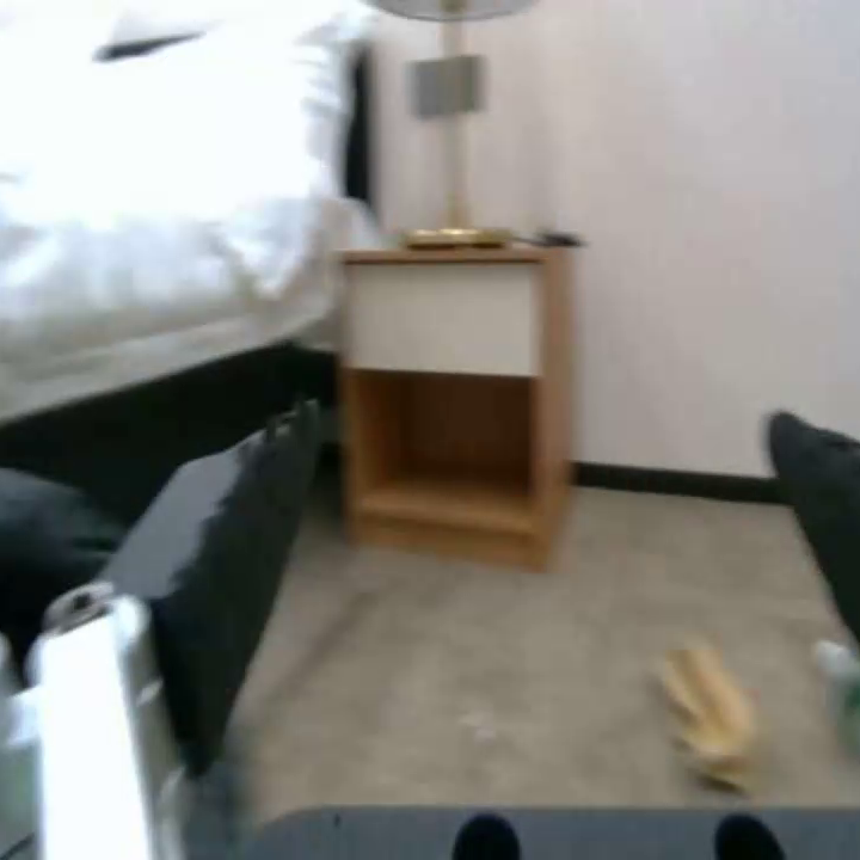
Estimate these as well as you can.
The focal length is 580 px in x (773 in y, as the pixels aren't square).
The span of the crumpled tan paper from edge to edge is 10.5cm.
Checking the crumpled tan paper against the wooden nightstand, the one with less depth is the crumpled tan paper.
